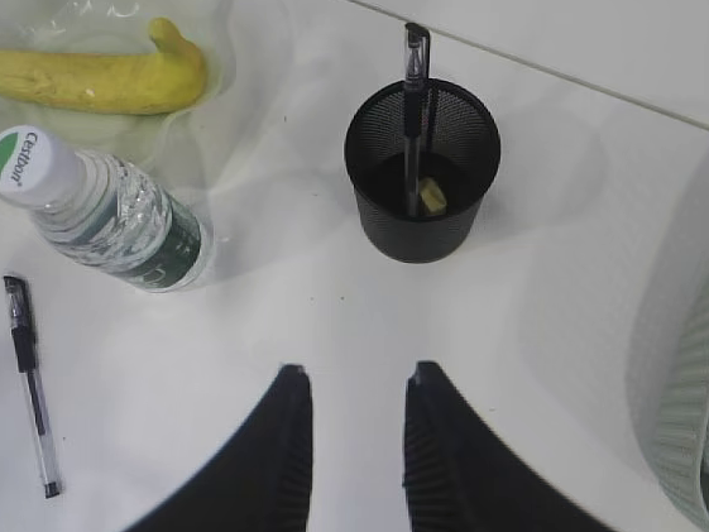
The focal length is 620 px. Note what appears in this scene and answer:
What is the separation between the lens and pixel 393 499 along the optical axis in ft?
1.272

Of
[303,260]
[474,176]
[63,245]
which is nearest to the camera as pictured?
[63,245]

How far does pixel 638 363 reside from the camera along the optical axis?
39.1cm

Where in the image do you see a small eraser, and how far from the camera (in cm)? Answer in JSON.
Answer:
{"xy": [432, 196], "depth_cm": 39.4}

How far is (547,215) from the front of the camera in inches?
16.43

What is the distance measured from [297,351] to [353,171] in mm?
135

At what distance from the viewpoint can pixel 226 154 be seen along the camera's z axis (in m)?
0.448

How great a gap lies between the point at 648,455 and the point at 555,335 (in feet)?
0.287

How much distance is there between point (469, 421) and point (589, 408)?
32.9 cm

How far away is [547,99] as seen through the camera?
1.428 ft

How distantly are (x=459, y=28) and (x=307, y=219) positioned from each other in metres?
0.181

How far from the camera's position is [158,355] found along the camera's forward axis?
420 mm

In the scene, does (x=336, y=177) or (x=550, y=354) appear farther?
(x=336, y=177)

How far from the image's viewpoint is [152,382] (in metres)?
0.417

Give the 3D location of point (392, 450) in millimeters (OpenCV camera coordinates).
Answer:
(24, 116, 394)

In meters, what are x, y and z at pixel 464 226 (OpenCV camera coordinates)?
(0.066, -0.024, 0.371)

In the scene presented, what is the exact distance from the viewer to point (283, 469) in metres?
0.083
